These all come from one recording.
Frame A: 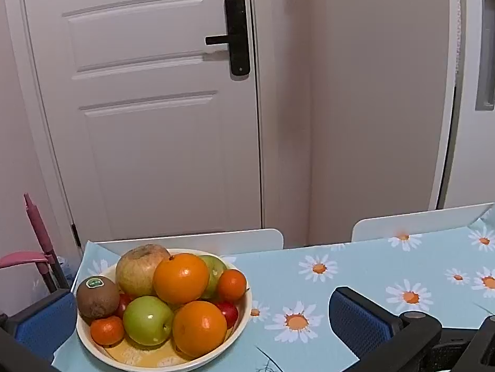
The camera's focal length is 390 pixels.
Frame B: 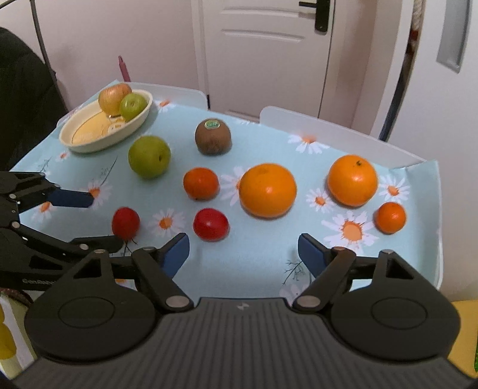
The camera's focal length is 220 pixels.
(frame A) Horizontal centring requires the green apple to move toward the right.
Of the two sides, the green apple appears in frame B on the left.
